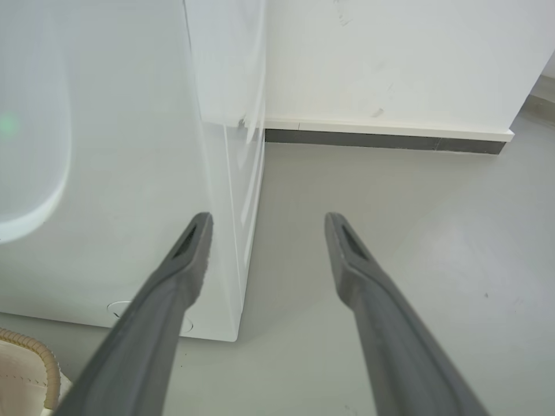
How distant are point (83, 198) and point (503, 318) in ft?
2.11

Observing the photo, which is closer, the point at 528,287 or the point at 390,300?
the point at 390,300

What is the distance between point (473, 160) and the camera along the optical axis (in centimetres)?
82.8

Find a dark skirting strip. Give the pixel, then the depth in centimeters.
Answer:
[381,140], 83.9 centimeters

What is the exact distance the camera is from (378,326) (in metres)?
0.07

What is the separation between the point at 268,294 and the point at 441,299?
1.025 feet

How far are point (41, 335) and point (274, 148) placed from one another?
68.1 centimetres

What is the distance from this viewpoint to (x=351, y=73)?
71.8cm

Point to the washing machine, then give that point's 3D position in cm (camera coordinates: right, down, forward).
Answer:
(97, 174), at (-12.9, -2.4, 19.7)

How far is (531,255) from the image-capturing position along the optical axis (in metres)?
0.59

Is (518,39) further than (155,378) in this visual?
Yes

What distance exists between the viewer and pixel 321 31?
65.9cm

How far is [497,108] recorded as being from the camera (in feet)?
2.46

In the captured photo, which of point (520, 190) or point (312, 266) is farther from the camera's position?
point (520, 190)

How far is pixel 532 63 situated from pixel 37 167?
3.179 ft

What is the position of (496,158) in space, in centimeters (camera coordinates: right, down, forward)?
(63.5, -14.6, 84.0)

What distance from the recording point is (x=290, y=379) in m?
0.42

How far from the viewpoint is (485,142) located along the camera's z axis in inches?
32.31

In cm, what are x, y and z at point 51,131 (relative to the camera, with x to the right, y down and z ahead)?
(-16.5, -5.6, 19.5)
